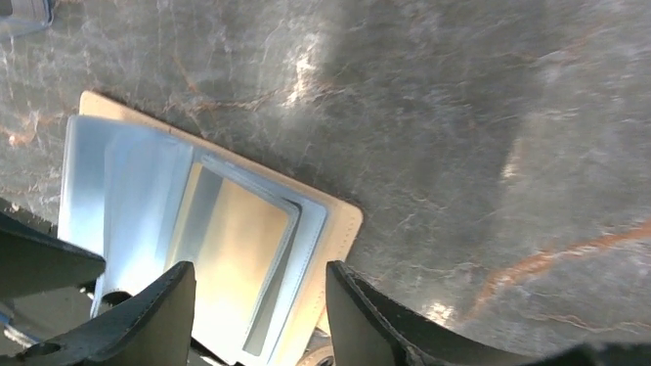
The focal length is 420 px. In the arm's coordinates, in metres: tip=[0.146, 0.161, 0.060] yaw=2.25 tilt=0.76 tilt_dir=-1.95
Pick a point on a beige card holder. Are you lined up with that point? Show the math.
Beige card holder: at (344, 219)
Where the gripper would land if it went straight down: (305, 235)
Gap right in the picture ≈ 0.018 m
Gap up in the picture ≈ 0.009 m
Picture right, in the arm's axes = (cos(yaw), sin(yaw)) = (cos(2.25), sin(2.25)) = (-0.628, 0.778)
Picture up, in the arm's axes = (-sin(yaw), cos(yaw)) = (-0.778, -0.628)
Move = gap right × picture right + gap up × picture up = 0.018 × (-0.628, 0.778) + 0.009 × (-0.778, -0.628) = (-0.018, 0.008) m
New position = tip + move = (0.146, 0.161) + (-0.018, 0.008) = (0.128, 0.169) m
Length of the move = √((-0.018)² + 0.008²) = 0.01970 m
Lined up (within 0.02 m)? 0.01970 < 0.02, so yes
